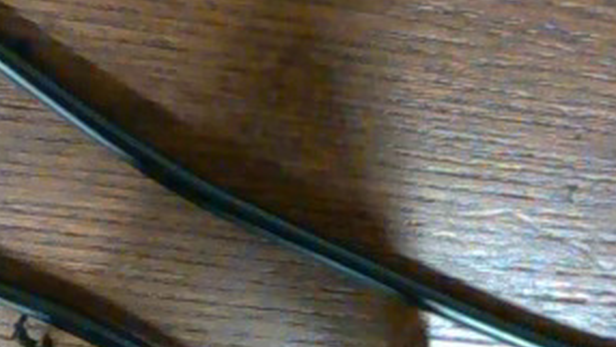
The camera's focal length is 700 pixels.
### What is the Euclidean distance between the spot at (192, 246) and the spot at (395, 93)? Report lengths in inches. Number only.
1.3

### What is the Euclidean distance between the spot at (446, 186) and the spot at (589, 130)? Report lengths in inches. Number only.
0.7

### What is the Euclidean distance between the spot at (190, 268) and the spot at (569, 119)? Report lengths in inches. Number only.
2.0

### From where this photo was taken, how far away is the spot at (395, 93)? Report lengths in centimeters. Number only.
8.5

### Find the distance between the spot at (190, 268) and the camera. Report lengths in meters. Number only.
0.092

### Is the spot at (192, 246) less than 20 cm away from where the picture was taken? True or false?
True

